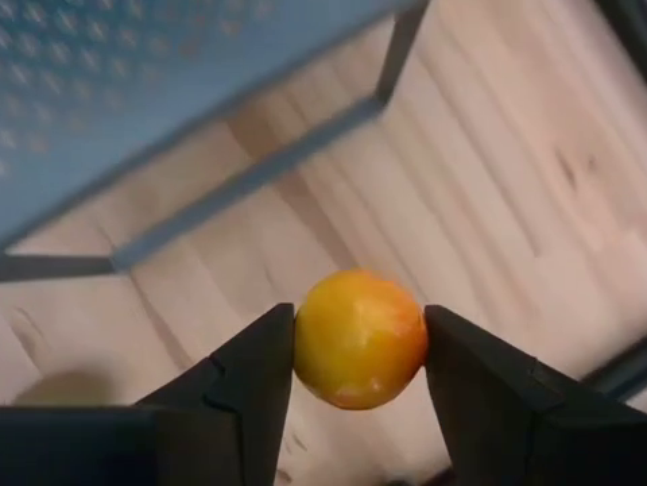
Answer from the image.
The smooth round yellow-orange fruit has a depth from the camera of 0.094 meters.
The smooth round yellow-orange fruit is roughly 0.031 meters across.
